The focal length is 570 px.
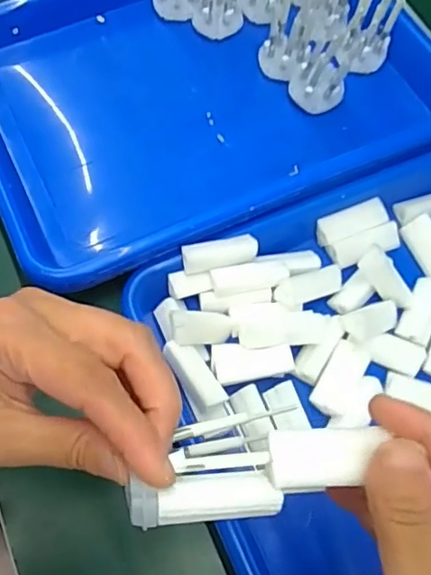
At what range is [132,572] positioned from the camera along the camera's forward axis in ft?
1.020

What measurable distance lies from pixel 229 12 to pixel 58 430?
0.367 m

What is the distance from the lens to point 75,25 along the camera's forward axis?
46.8 centimetres

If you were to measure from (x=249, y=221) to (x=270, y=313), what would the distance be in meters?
0.063

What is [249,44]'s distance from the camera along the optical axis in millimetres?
467

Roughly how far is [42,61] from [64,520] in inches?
14.27

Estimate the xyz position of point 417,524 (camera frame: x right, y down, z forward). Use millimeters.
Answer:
(63, 77, 186)

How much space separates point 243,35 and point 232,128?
94 millimetres

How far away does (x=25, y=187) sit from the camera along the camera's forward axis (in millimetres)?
398

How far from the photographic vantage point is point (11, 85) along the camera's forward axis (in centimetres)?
45.8

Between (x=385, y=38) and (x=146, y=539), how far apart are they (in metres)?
0.389

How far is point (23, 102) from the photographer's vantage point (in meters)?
0.450

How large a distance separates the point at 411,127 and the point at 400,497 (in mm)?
288

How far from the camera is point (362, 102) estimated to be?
1.474 ft

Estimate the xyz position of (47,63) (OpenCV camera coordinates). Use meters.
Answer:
(-0.143, -0.185, 0.470)

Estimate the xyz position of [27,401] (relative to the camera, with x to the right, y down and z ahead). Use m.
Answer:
(-0.074, 0.045, 0.212)

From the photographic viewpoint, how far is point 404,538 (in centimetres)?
18.5

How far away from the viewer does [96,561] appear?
31.2 cm
